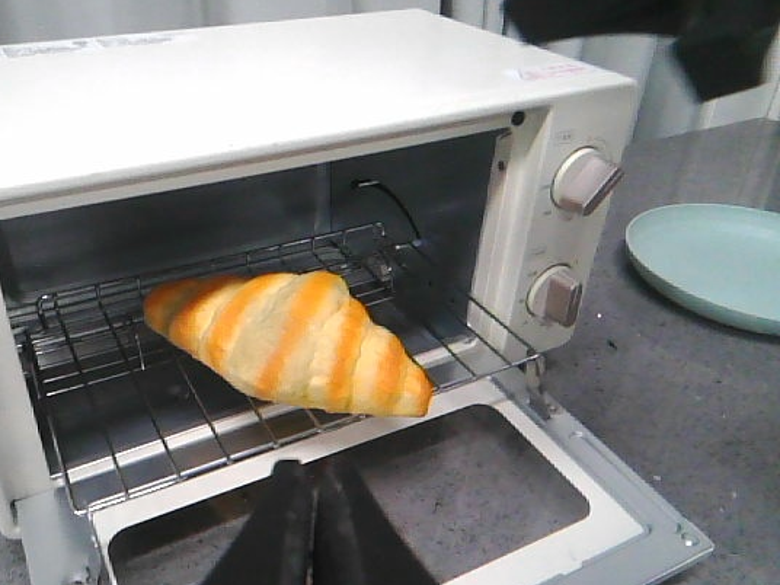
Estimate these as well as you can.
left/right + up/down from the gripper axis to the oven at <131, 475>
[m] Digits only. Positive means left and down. +0.088, +0.133
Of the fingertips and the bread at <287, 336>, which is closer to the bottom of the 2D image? the fingertips
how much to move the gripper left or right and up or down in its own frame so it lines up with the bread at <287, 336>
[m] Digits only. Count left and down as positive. +0.010, +0.057
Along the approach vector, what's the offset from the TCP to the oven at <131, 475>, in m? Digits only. 0.211
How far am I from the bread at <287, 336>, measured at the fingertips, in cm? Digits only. 21.5
